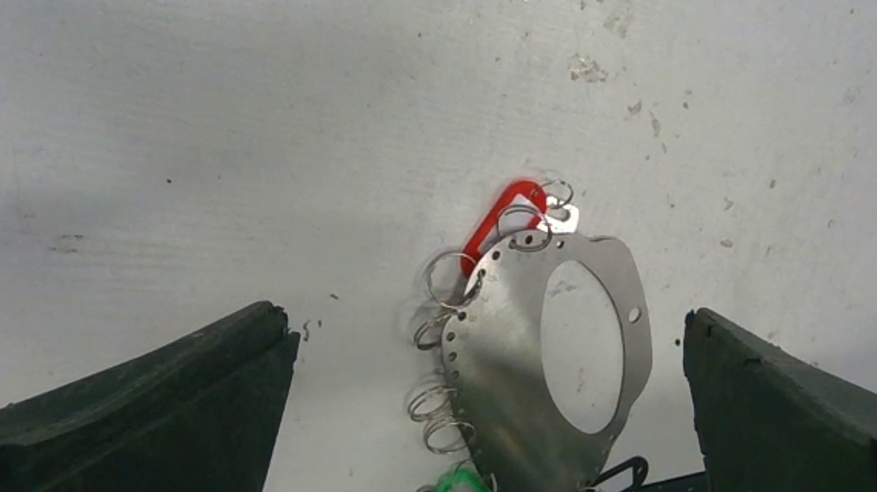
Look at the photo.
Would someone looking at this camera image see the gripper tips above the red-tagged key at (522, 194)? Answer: no
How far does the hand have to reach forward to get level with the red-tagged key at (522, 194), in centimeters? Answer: 11.1
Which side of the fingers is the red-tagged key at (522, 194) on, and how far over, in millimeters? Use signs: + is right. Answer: 10
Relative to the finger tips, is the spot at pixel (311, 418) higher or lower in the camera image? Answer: lower
